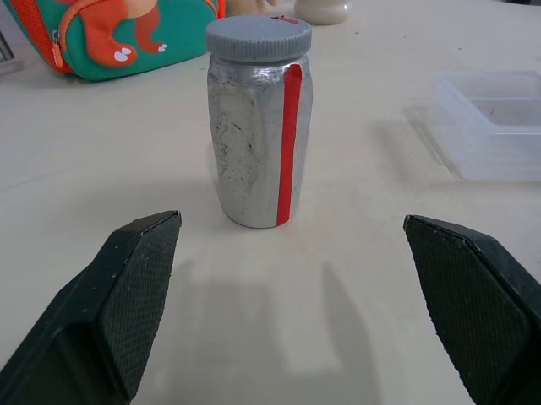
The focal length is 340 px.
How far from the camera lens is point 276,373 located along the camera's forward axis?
5.69 inches

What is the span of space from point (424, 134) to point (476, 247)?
0.804ft

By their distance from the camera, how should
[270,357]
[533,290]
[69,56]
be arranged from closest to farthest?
1. [533,290]
2. [270,357]
3. [69,56]

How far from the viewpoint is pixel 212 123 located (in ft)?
0.583

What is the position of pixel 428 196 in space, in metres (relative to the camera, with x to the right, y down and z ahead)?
(0.111, -0.005, 0.232)

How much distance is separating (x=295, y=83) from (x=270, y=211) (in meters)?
0.076

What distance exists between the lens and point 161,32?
1.291ft

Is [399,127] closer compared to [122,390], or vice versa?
[122,390]

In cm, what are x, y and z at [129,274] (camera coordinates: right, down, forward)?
(-2.9, 1.5, 6.8)

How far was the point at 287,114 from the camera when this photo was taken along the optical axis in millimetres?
165

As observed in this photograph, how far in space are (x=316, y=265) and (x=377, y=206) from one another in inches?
2.65

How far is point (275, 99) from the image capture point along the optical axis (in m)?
0.159

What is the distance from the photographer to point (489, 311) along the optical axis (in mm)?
66

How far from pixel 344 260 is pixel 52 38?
36.8 cm

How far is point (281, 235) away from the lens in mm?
206

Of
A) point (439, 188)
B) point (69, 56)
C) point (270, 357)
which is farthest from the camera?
point (69, 56)

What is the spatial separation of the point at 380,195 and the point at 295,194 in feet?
0.229

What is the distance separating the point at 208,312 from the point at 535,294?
0.450 ft

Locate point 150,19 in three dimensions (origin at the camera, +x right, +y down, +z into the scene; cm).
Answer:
(-13.7, -21.1, 37.6)

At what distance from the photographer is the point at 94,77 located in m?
0.385

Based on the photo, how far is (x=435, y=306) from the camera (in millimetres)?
84

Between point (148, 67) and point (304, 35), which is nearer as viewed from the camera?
point (304, 35)

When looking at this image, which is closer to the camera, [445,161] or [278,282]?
[278,282]
